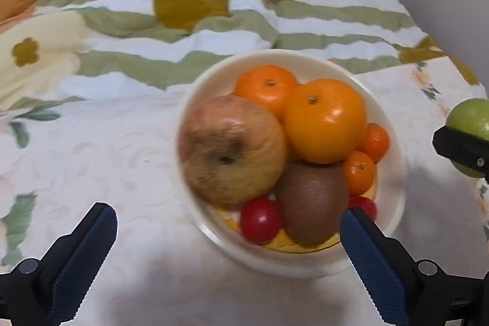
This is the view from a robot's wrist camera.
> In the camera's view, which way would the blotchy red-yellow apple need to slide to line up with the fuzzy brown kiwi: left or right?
right
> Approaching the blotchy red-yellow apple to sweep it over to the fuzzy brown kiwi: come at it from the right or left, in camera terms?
left
